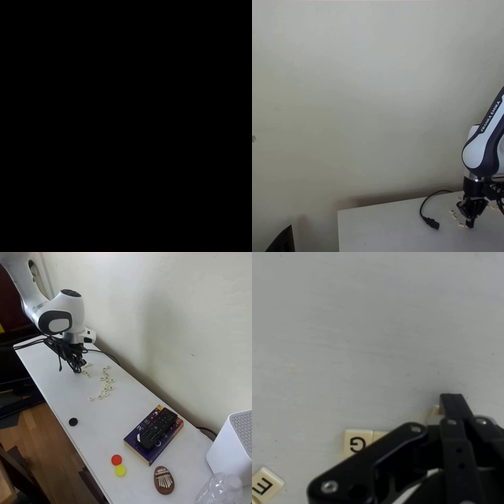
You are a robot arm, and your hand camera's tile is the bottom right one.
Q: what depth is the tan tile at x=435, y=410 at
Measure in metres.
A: ~0.171 metres
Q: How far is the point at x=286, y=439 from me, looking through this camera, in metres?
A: ~0.176 metres
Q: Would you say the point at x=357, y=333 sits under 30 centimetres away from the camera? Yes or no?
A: yes
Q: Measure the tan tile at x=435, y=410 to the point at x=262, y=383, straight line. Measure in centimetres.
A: ~11.2 centimetres
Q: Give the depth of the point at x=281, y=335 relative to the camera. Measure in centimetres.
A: ~16.1 centimetres
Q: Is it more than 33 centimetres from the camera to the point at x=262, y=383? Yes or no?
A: no
